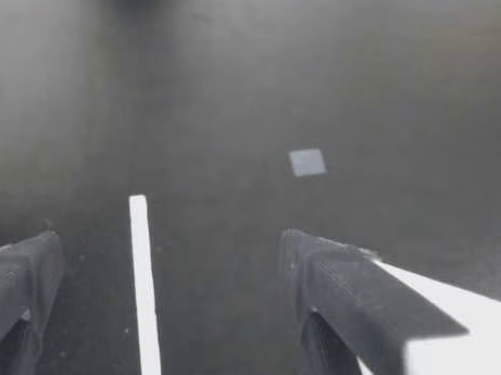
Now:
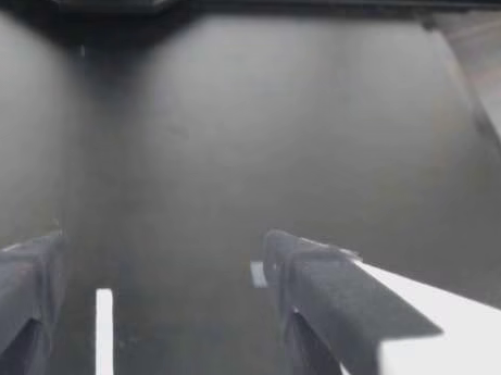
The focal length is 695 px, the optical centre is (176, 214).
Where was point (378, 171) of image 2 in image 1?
[430, 38]
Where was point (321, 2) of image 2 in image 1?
out of view
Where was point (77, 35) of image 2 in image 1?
out of view
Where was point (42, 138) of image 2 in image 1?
[63, 43]
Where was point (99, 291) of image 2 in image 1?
[132, 198]
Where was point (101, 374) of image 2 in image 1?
[140, 282]
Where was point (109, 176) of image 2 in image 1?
[135, 75]
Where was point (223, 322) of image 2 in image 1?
[264, 218]
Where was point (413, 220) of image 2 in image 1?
[471, 88]
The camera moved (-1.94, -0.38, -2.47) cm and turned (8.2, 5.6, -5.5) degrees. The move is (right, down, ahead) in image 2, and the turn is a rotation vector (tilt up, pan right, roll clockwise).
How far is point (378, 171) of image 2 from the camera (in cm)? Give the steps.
In image 1: (430, 38)
Lens distortion: small
Corrected for the turn = (430, 38) rotated by (-8.2, -5.6, 5.5) degrees = (361, 165)
Parallax in x = 361 - 378 = -17 px
Pixels from centre = 361 - 176 = 185 px
Depth = (focal length * move right - pixels from centre * move ahead) / parallax = (695 * (-1.94) - 185 * (-2.47)) / (-17) = (-1348.3 - (-456.95)) / (-17) = -891.35 / (-17) = 52.4 cm
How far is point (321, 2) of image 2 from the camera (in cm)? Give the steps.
In image 1: out of view, so can't triangulate
Depth by eye: about 66.0 cm
